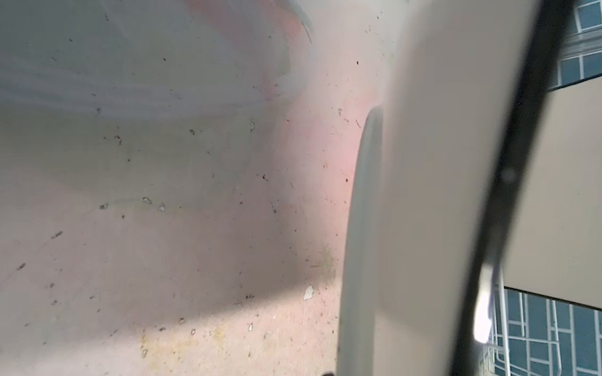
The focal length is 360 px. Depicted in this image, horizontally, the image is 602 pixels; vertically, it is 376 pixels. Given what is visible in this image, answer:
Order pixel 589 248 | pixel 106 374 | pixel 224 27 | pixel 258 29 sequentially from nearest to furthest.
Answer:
pixel 106 374, pixel 224 27, pixel 258 29, pixel 589 248

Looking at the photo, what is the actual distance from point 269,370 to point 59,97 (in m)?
0.209

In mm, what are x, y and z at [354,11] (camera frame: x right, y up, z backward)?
(58, 174, -375)

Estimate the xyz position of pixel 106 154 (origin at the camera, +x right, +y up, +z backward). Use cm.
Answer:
(-9.9, 1.7, -20.9)

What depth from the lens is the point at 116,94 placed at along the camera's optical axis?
0.702 feet

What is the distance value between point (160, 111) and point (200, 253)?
0.084 meters

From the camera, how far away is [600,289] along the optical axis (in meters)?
0.313

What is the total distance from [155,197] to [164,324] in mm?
68

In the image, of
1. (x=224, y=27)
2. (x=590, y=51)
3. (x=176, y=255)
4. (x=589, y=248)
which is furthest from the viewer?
(x=590, y=51)

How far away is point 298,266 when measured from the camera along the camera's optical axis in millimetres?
302

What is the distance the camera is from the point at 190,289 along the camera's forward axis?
23.9cm

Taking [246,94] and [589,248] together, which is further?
[589,248]

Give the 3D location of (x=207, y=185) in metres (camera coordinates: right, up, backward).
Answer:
(-0.058, 0.002, -0.249)

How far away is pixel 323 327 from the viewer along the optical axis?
321 mm

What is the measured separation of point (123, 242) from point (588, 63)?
33.08 inches

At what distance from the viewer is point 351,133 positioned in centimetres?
36.3

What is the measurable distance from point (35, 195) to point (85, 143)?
31 millimetres

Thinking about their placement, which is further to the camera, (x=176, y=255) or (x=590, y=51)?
(x=590, y=51)

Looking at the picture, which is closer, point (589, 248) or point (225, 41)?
point (225, 41)

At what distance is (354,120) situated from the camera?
36.8cm

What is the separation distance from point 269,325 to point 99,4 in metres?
0.216

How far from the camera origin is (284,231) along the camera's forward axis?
0.963ft

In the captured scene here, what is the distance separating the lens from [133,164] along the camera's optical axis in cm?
21.8
